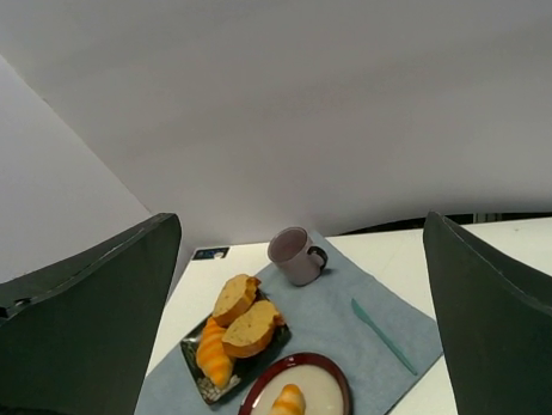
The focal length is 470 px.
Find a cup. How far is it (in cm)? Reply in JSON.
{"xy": [292, 251], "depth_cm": 96.2}
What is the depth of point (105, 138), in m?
0.997
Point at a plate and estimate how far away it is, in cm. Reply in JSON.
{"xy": [324, 385], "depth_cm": 75.4}
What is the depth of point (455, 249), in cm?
12.0
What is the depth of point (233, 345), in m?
0.823
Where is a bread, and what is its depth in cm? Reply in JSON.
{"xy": [237, 297], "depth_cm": 90.7}
